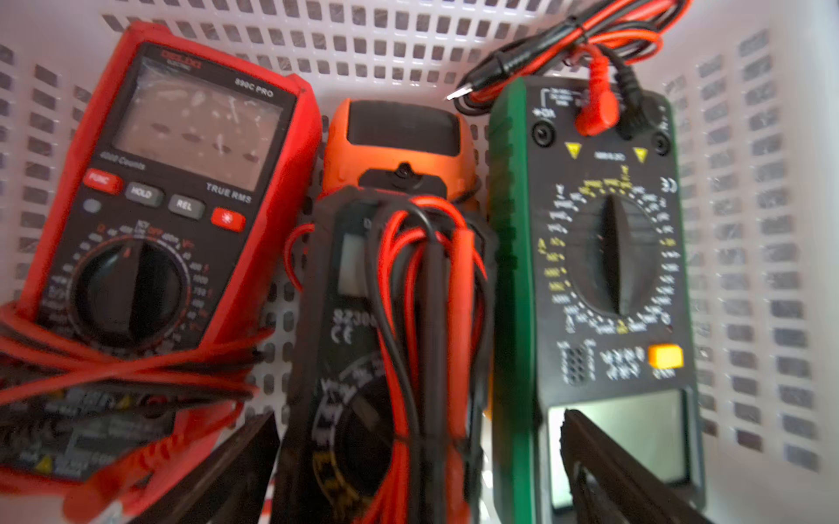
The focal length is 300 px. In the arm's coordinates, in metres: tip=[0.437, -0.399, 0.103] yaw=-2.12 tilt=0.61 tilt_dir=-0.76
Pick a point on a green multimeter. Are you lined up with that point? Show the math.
Green multimeter: pixel (603, 272)
Going straight down, the gripper lands at: (416, 426)
Offset right in the image ≈ 0.073 m
Offset up in the image ≈ 0.047 m
Image right, in the arm's axes = (cos(yaw), sin(yaw)) = (cos(-2.12), sin(-2.12)) = (-0.522, -0.853)
Image up, in the arm's axes = (-sin(yaw), cos(yaw)) = (0.853, -0.522)
Move = offset right * image right + offset up * image up = 0.073 * (-0.522, -0.853) + 0.047 * (0.853, -0.522) = (0.002, -0.087) m
Target = tip + move = (0.437, -0.399) + (0.002, -0.087) = (0.439, -0.486) m
Distance to move = sqrt(0.002^2 + (-0.087)^2) = 0.087 m
Lined up (within 0.02 m)? 0.087 >= 0.02, so no
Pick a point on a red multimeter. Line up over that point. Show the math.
Red multimeter: pixel (154, 203)
Going straight down, the gripper lands at: (416, 426)
Offset right in the image ≈ -0.099 m
Offset up in the image ≈ 0.073 m
Image right, in the arm's axes = (cos(yaw), sin(yaw)) = (cos(-2.12), sin(-2.12)) = (-0.522, -0.853)
Image up, in the arm's axes = (-sin(yaw), cos(yaw)) = (0.853, -0.522)
Move = offset right * image right + offset up * image up = -0.099 * (-0.522, -0.853) + 0.073 * (0.853, -0.522) = (0.114, 0.046) m
Target = tip + move = (0.437, -0.399) + (0.114, 0.046) = (0.551, -0.353) m
Distance to move = sqrt(0.114^2 + 0.046^2) = 0.123 m
Lined up to begin with (within 0.02 m)? 0.123 >= 0.02, so no
